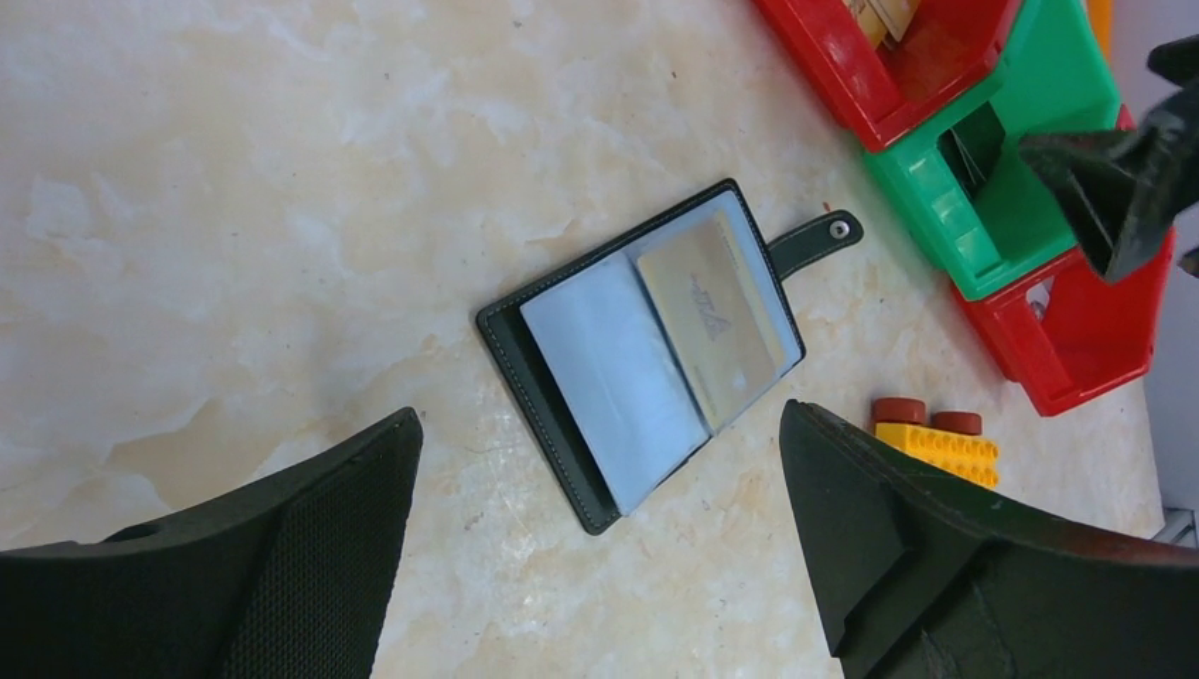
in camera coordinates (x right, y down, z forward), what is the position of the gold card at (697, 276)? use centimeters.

4.1, -2.9, 28.2

